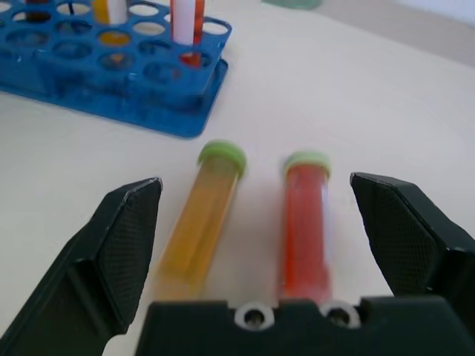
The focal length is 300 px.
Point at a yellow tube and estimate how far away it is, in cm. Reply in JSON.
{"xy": [187, 256], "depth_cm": 15.6}
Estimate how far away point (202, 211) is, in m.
0.172
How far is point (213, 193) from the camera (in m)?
0.181
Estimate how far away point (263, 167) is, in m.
0.229
